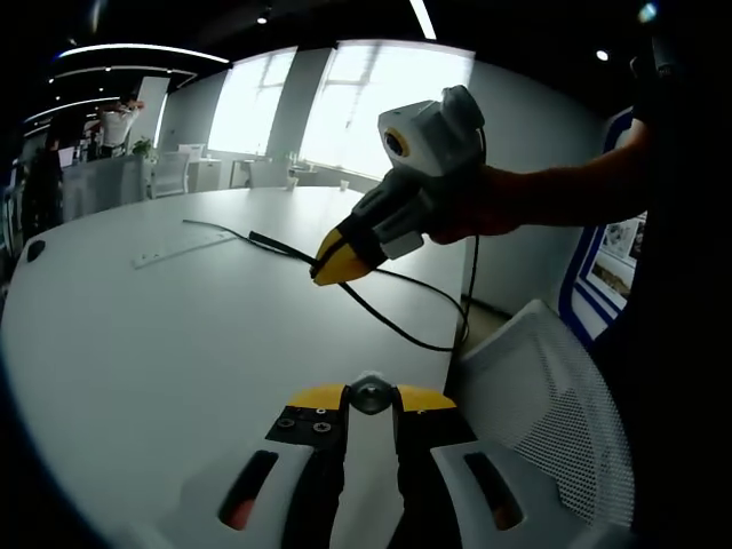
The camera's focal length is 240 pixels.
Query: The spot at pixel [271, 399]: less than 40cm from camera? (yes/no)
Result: yes
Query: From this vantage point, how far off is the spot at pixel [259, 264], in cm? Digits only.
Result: 48
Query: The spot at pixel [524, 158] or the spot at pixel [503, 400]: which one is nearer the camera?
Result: spot at pixel [503, 400]
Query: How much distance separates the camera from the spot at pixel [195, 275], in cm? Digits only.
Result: 37
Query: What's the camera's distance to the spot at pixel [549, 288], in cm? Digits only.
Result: 201
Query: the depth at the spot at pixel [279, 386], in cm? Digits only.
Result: 25
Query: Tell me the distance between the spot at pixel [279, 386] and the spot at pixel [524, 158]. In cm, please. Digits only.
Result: 259
